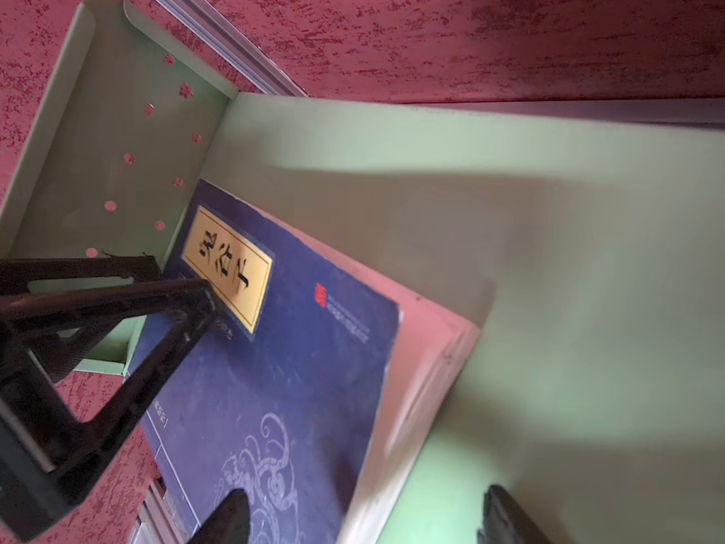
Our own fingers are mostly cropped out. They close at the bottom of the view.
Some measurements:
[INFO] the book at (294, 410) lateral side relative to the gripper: Left.
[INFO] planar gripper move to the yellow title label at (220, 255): Left by 68 mm / up by 28 mm.
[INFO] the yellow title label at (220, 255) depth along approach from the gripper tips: 105 mm.
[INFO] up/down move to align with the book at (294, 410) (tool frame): Up by 6 mm.
